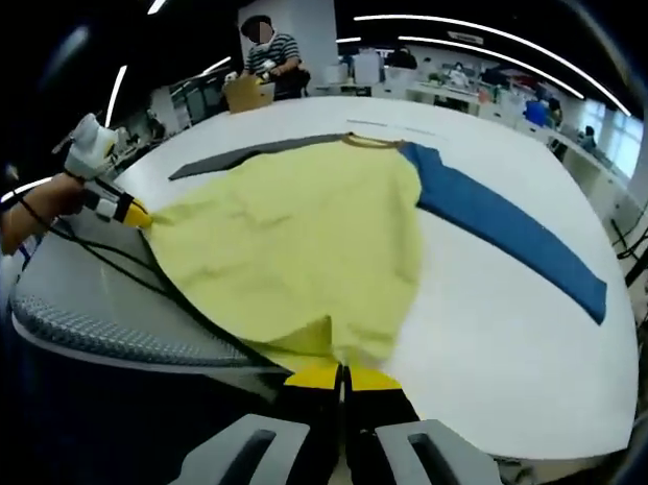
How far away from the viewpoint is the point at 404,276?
0.557 feet

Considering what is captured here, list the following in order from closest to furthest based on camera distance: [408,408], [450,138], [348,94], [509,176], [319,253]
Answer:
[408,408] → [319,253] → [509,176] → [450,138] → [348,94]

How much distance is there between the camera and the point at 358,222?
227 mm

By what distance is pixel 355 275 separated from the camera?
0.574 feet

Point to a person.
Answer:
(260, 46)

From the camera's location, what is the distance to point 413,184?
0.27m

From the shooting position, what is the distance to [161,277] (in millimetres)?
203

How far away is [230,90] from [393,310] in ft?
4.93

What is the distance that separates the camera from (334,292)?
16.1cm

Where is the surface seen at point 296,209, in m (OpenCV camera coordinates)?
(-0.032, -0.039, 0.256)

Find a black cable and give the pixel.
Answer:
(149, 285)

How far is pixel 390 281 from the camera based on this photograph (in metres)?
0.17

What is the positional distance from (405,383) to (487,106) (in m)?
2.48

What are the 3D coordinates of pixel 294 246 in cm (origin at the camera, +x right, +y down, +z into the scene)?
(-2.8, 0.4, 21.0)

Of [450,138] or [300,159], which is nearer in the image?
[300,159]

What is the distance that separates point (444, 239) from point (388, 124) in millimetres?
458

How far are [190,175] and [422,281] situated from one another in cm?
52.5

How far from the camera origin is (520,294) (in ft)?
0.45

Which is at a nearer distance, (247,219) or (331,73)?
(247,219)
